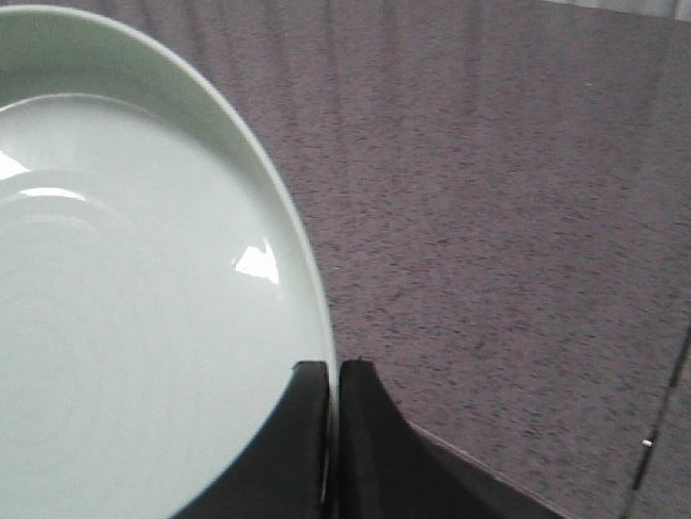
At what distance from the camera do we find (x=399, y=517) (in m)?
0.068

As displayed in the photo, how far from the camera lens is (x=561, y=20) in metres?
0.745

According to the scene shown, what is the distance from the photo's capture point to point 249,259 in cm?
15.2

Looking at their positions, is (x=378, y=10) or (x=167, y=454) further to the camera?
(x=378, y=10)

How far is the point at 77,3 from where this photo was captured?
95.7 cm

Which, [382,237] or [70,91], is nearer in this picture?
[70,91]

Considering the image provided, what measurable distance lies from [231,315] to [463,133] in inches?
18.12

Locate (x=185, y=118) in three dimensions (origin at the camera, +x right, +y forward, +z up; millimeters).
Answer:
(-41, 154, 36)

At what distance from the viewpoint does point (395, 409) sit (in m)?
0.097

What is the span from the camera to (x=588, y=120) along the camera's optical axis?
22.26 inches

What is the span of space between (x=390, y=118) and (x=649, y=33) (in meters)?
0.333

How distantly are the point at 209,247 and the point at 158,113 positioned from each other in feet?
0.123

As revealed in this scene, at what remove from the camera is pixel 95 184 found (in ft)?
0.520

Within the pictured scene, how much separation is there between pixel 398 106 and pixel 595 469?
0.409 meters

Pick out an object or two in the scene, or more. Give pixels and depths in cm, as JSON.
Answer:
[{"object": "plate", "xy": [104, 320], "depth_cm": 15.4}]

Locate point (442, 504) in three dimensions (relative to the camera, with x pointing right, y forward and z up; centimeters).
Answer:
(1.1, 7.1, -2.8)

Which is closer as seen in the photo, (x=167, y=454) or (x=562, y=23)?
(x=167, y=454)

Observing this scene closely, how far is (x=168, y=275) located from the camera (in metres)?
0.153
